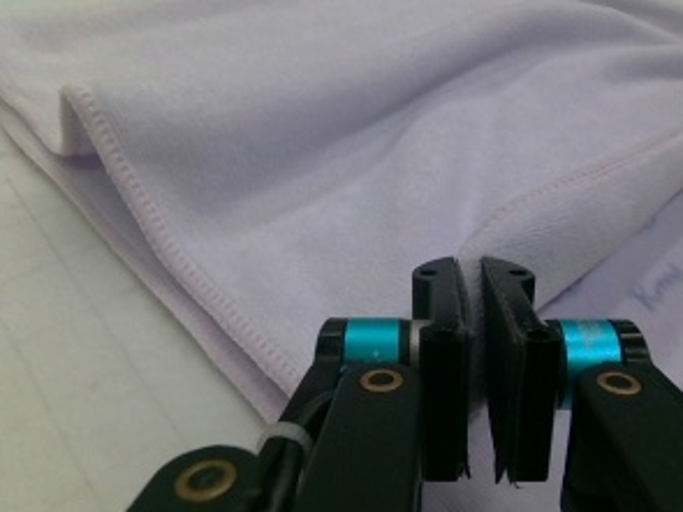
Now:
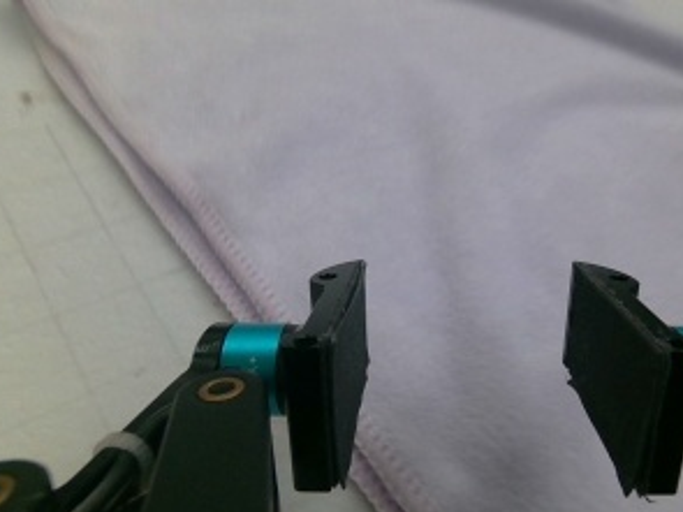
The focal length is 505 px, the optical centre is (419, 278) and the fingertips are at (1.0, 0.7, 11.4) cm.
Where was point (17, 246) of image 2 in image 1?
out of view
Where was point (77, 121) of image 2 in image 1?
[35, 170]
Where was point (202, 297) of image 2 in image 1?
[154, 312]
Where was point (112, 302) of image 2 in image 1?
[68, 326]
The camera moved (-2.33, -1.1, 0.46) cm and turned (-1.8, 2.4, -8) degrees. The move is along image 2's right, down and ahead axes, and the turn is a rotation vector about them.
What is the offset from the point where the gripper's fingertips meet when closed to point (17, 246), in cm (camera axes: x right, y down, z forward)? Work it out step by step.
In image 1: out of view, so can't triangulate
Depth by eye: about 13.0 cm
Right of the camera: about -10.5 cm
Down from the camera: about -0.8 cm
Offset = (right, down, depth) - fingertips = (-10.5, -0.8, 13.0) - (1.0, 0.7, 11.4) = (-11.5, -1.5, 1.6) cm
Between the fingers? no
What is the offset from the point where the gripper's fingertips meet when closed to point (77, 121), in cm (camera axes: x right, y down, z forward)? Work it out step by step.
In image 1: (35, 170)
Lens distortion: small
Corrected for the turn = (35, 170) rotated by (1.8, -2.4, 8) degrees = (18, 93)
Shift in x = 18 - 77 = -59 px
Pixels from centre = 18 - 419 = -401 px
Depth = (focal length * move right - pixels from centre * move ahead) / shift = (505 * (-2.33) - (-401) * 0.46) / (-59) = (-1176.65 - (-184.46)) / (-59) = -992.19 / (-59) = 16.8 cm
Right of the camera: about -11.5 cm
Down from the camera: about -5.3 cm
Offset = (right, down, depth) - fingertips = (-11.5, -5.3, 16.8) - (1.0, 0.7, 11.4) = (-12.5, -6.0, 5.4) cm
Between the fingers? no
